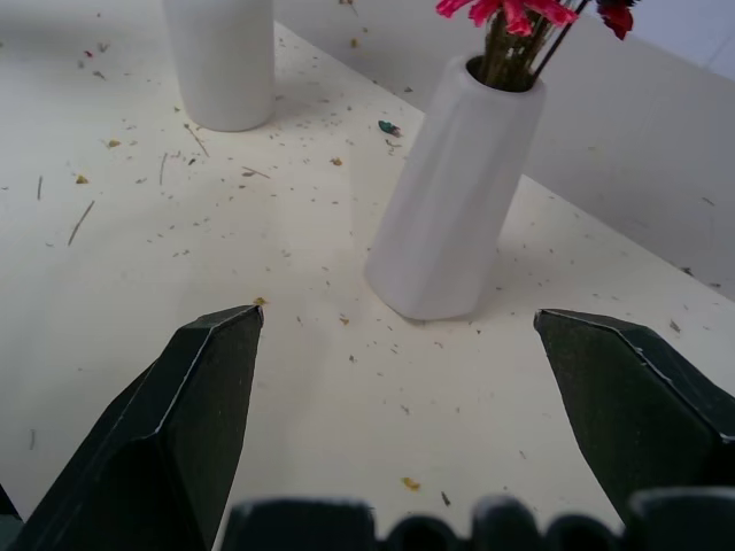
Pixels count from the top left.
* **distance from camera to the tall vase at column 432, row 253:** 23.8 centimeters
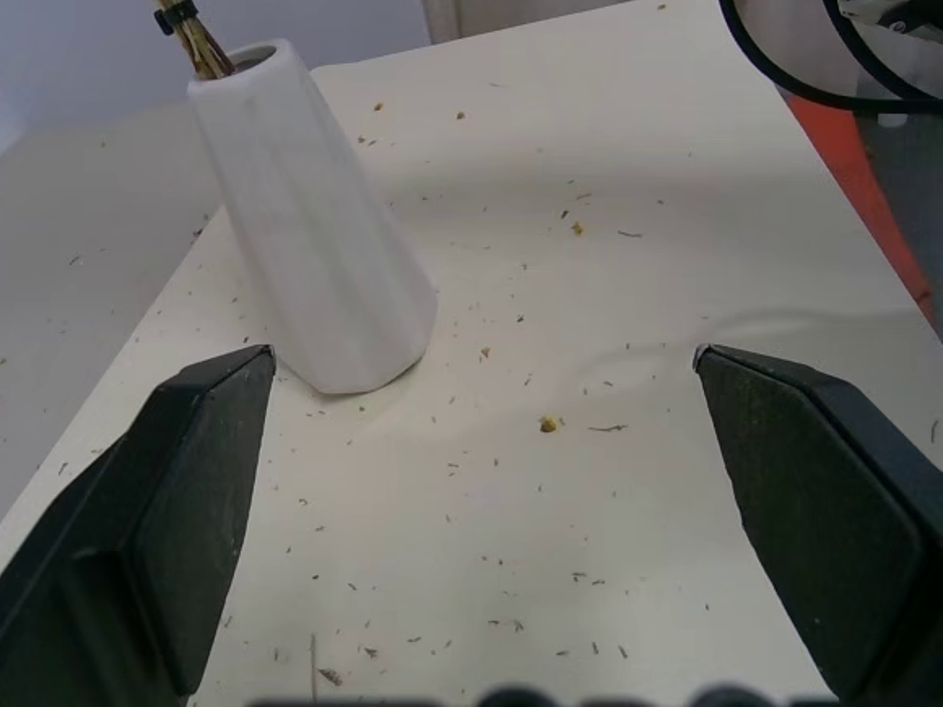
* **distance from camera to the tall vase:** 25.2 centimeters
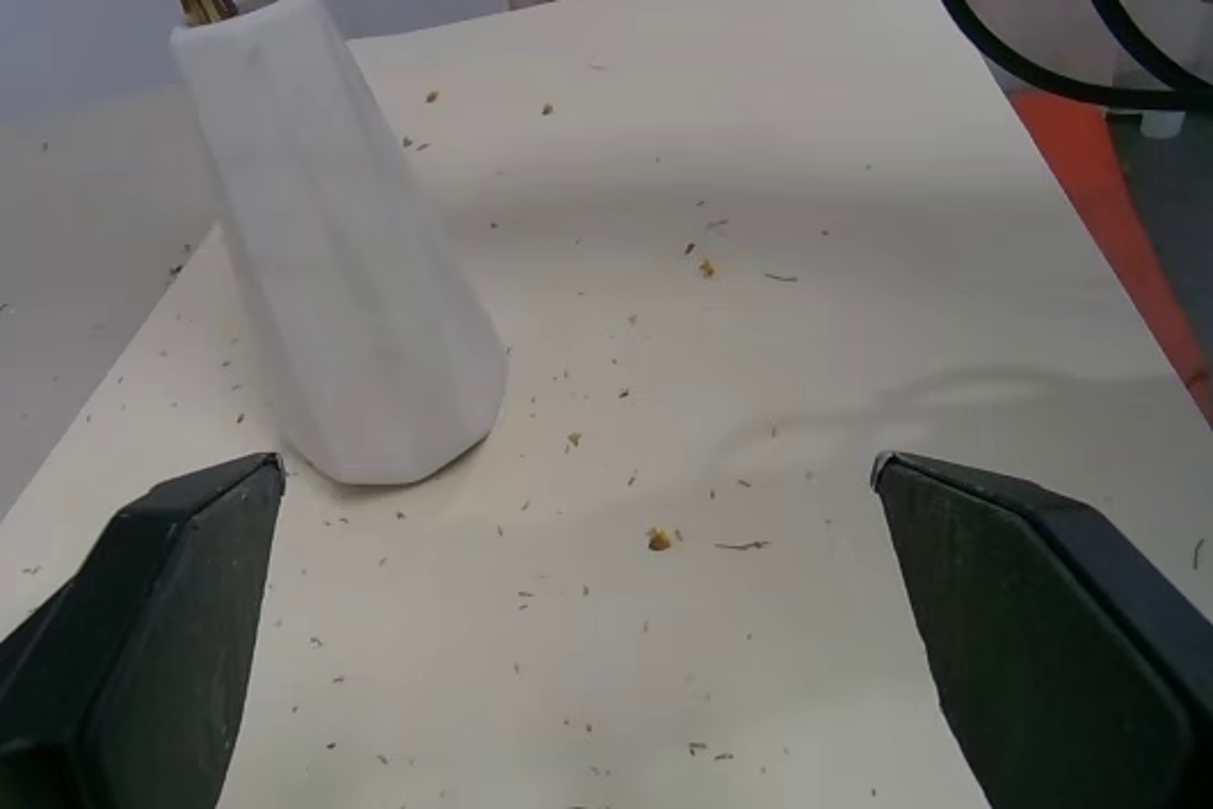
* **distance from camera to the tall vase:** 25.8 centimeters
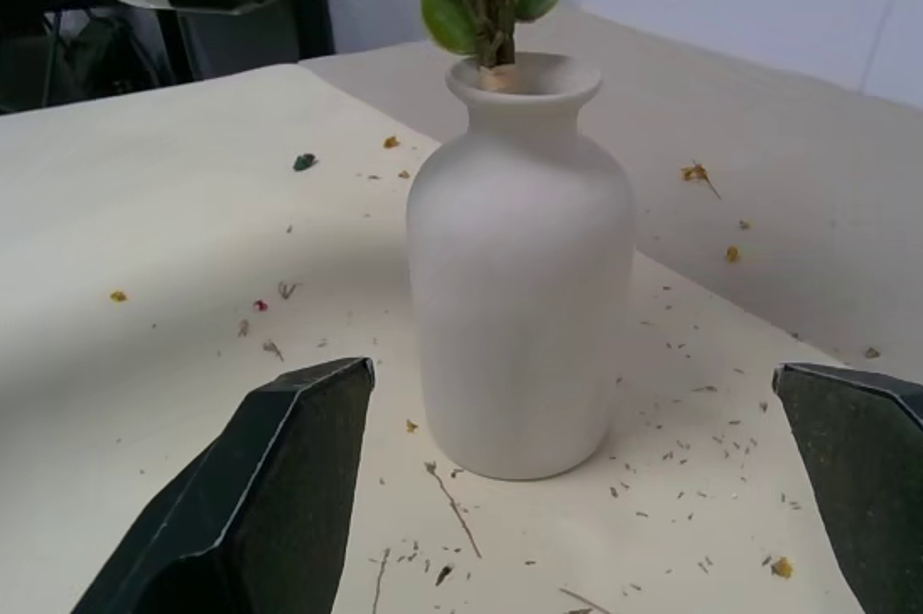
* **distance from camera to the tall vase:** 19.0 centimeters
